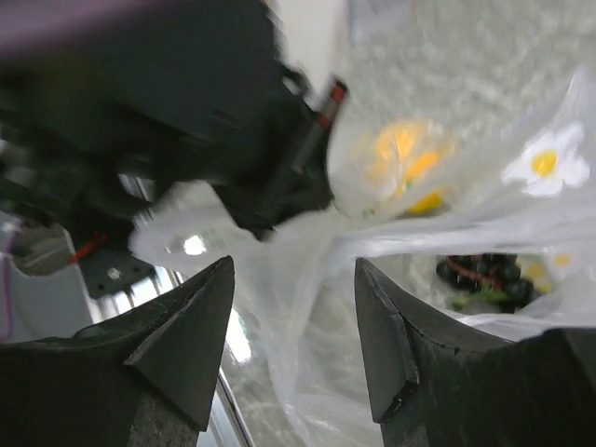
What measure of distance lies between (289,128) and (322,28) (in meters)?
0.05

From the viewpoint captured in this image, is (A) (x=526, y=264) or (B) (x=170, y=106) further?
(A) (x=526, y=264)

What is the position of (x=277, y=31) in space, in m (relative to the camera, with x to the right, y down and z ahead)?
(-0.008, -0.052, 0.099)

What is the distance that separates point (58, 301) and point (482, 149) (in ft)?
1.53

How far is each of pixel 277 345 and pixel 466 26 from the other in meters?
0.46

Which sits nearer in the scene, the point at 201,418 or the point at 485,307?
the point at 201,418

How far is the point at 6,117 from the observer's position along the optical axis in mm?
102

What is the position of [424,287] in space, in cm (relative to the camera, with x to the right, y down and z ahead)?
(11.9, 6.6, 36.7)

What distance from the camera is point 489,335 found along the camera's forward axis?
2.88 inches

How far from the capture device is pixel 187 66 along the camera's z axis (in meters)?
0.08

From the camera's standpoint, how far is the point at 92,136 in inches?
3.49

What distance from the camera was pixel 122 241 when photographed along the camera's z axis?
0.40m

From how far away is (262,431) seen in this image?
1.098 feet

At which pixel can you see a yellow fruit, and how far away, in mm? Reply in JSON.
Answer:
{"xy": [405, 158], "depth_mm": 382}

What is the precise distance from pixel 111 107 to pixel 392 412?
9.1 cm

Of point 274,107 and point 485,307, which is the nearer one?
point 274,107

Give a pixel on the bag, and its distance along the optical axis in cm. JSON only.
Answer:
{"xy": [317, 279], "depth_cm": 37.3}

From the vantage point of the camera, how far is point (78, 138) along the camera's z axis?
0.302 feet

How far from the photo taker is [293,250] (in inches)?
15.33
